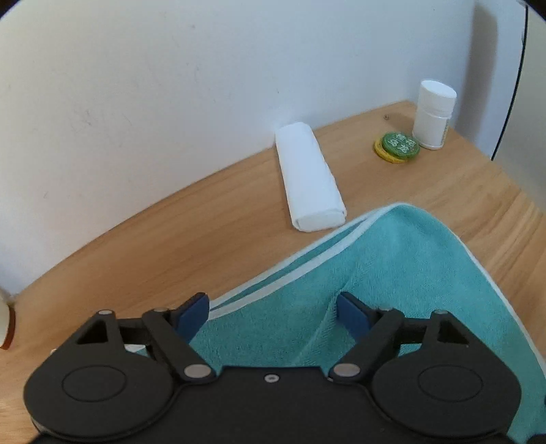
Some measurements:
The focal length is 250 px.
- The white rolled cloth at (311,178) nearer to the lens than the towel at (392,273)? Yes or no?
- No.
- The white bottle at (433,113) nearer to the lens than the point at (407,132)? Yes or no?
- Yes.
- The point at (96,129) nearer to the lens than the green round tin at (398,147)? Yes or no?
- Yes.
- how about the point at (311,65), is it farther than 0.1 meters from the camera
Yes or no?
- Yes.
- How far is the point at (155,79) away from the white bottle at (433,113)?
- Estimated: 27.6 centimeters.
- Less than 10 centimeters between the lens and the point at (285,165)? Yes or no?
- No.
